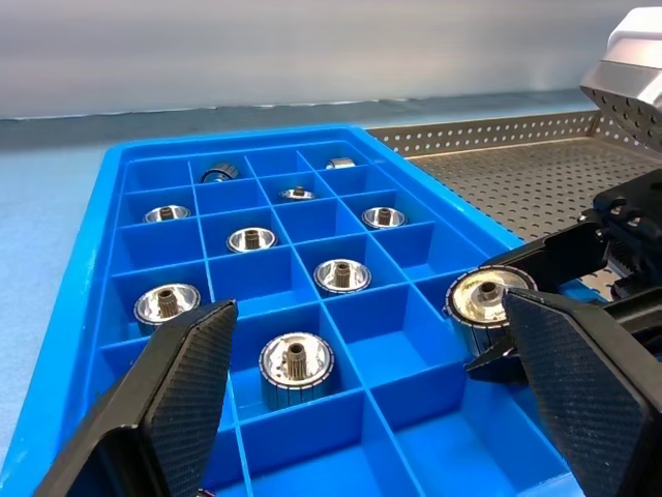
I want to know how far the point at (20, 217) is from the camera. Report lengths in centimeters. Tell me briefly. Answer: It's 34.2cm away.
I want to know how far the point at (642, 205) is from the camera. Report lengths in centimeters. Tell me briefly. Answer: It's 15.8cm away.
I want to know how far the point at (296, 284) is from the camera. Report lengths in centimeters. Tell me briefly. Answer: It's 24.9cm away.
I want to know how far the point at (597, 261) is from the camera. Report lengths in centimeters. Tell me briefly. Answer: It's 18.3cm away.
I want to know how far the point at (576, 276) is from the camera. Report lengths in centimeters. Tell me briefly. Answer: It's 18.6cm away.
